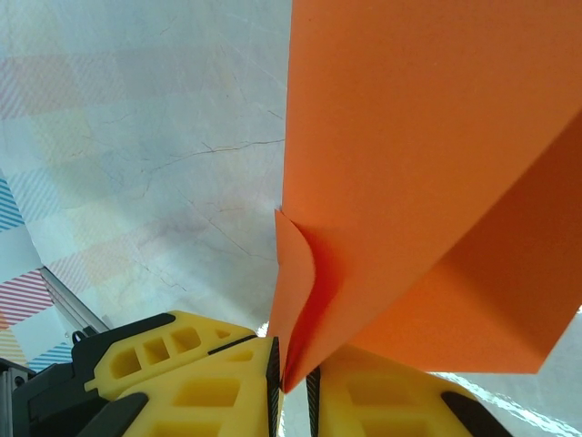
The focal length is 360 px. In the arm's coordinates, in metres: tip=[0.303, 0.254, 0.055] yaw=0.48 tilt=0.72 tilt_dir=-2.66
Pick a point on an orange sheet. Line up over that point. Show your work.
Orange sheet: pixel (425, 105)
Going straight down, the gripper lands at: (378, 275)
Error right in the picture: about 0.012 m
Error up in the picture: about 0.059 m
Picture right, in the arm's axes = (cos(yaw), sin(yaw)) = (cos(0.48), sin(0.48)) = (0.887, 0.462)
Picture up, in the arm's axes = (-sin(yaw), cos(yaw)) = (-0.462, 0.887)
Move = error right * picture right + error up * picture up = 0.012 * (0.887, 0.462) + 0.059 * (-0.462, 0.887) = (-0.017, 0.058) m
New position = tip + move = (0.303, 0.254) + (-0.017, 0.058) = (0.286, 0.312) m
Distance to move = sqrt((-0.017)^2 + 0.058^2) = 0.060 m
Lined up before moving (within 0.02 m)? 0.060 >= 0.02, so no
